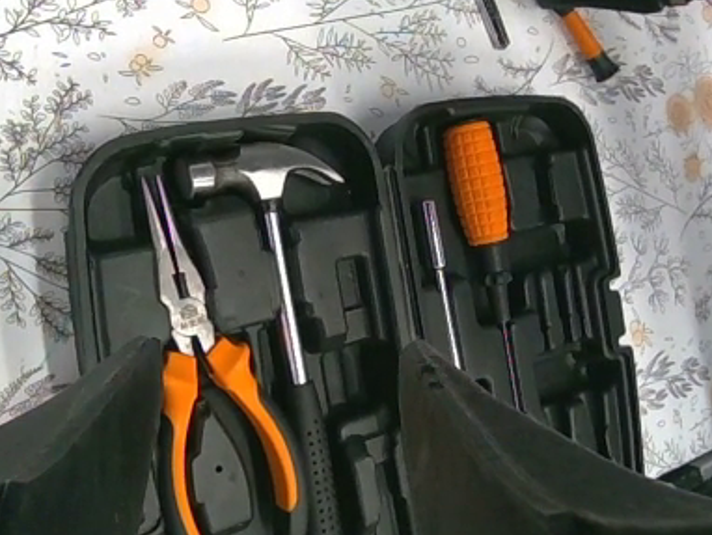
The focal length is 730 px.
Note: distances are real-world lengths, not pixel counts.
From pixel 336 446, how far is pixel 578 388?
6.57 inches

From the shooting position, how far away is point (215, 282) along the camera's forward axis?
0.290m

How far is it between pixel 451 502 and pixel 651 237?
1.426 feet

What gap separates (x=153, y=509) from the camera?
10.57 inches

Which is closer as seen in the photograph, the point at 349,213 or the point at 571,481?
the point at 571,481

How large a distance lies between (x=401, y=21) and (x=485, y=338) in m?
0.171

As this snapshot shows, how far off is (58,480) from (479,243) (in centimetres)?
31.1

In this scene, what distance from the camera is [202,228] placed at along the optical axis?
0.287m

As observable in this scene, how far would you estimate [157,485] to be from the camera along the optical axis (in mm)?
274

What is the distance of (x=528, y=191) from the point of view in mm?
397

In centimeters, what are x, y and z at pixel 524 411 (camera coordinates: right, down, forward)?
(8.7, 7.5, 38.7)

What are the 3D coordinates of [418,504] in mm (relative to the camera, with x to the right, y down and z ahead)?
(11, 42, 130)

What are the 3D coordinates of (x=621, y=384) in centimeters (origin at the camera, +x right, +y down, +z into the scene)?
(15.1, 6.7, 42.6)

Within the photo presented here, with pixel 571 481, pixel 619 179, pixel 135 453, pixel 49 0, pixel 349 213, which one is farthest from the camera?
pixel 619 179

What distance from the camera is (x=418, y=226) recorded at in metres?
0.362

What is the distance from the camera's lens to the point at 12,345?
0.270 metres

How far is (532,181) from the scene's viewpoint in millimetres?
398

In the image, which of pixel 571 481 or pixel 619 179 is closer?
pixel 571 481

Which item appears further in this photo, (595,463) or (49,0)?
(49,0)

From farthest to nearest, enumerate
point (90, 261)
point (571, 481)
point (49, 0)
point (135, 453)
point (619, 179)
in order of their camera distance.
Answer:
point (619, 179)
point (49, 0)
point (90, 261)
point (135, 453)
point (571, 481)

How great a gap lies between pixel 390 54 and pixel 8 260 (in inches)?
8.52

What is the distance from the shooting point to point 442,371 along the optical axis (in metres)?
0.123

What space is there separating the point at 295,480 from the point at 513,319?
0.494 feet
